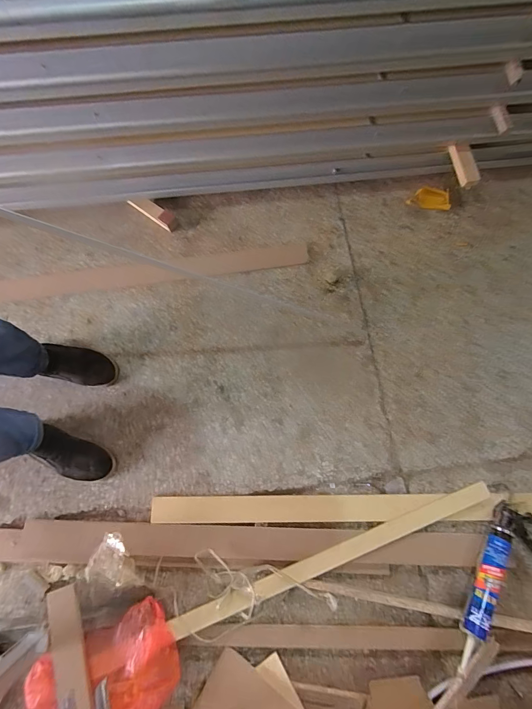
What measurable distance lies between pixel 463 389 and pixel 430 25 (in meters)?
0.852

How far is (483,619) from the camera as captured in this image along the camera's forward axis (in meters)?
0.729

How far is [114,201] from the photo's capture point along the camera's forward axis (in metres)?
1.015

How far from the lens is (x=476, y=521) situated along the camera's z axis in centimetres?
82.9

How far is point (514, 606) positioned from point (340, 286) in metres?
0.927

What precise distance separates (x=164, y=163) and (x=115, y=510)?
95.8cm

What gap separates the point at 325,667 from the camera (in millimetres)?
769

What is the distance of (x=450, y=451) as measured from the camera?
2.858ft

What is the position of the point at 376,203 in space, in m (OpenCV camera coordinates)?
(0.364, -0.496, 1.059)

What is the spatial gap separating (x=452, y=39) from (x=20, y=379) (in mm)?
1348

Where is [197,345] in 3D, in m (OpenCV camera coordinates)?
(-0.198, -0.026, 0.931)

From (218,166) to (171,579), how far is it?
3.681 ft

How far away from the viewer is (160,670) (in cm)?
71.6

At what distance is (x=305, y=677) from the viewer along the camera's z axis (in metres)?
0.755

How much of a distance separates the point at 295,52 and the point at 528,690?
152.9 cm

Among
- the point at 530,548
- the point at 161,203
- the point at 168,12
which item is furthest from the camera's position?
the point at 161,203

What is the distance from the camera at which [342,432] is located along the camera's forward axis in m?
0.879

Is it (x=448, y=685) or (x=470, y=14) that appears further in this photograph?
(x=448, y=685)

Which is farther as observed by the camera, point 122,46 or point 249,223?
point 249,223

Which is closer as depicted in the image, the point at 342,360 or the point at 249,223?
the point at 342,360

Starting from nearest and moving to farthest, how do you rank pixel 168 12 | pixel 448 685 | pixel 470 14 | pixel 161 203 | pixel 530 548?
pixel 168 12, pixel 470 14, pixel 448 685, pixel 530 548, pixel 161 203

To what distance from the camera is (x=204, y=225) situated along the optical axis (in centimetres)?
103.5

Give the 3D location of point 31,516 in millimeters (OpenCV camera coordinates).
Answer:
(-605, 419, 829)
